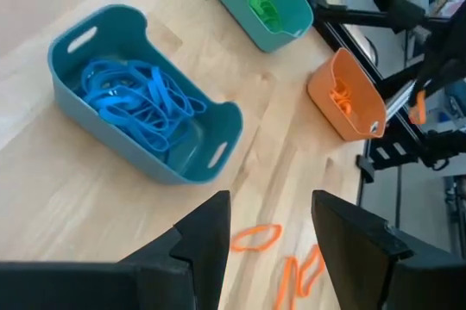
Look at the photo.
**Question:** do i go right to grab the teal basket located at (107,35)?
**Answer:** Nope

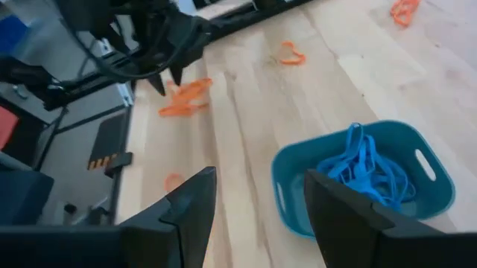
**Question:** do i go right to grab the teal basket located at (399,141)?
**Answer:** Yep

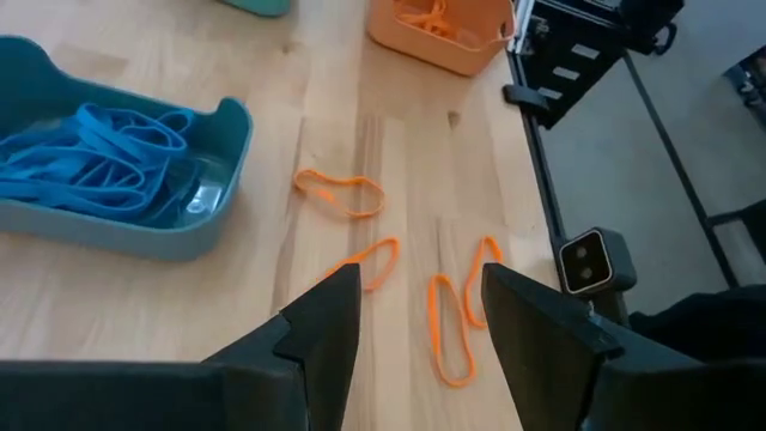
**Question:** do i go right to grab the orange basket located at (469,30)?
**Answer:** Yep

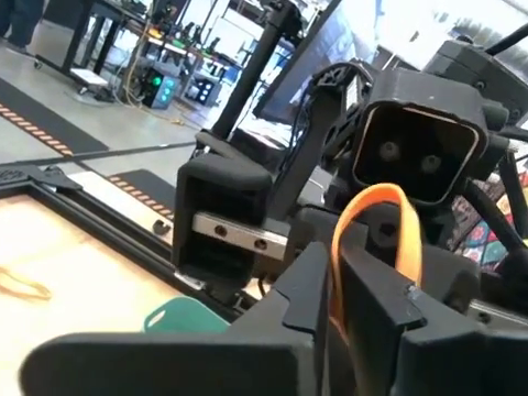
**Question:** do i go right to grab the teal basket located at (182,317)?
**Answer:** Nope

